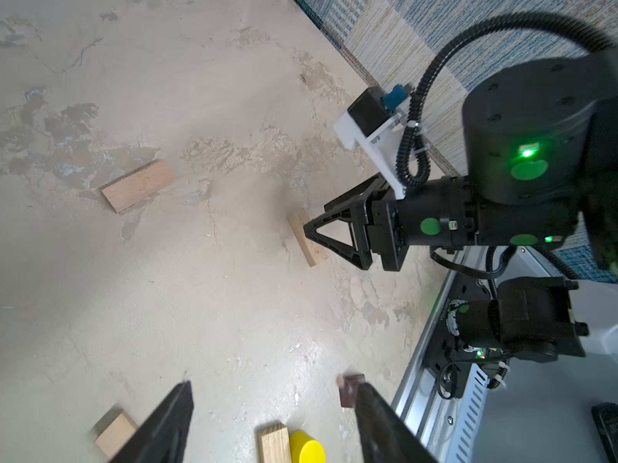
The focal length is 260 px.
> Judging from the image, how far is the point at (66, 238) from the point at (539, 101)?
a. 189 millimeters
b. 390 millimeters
b.
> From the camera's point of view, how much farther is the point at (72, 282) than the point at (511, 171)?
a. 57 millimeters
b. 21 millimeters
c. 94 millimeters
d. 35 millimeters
a.
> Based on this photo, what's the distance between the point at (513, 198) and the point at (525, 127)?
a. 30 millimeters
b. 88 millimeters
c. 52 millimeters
c.
